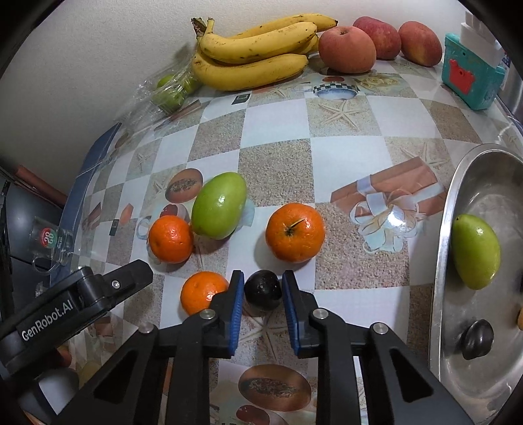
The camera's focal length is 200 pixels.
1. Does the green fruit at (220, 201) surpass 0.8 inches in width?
Yes.
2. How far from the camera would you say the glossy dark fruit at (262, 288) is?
About 4.5 inches.
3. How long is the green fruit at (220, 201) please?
About 2.0 inches.
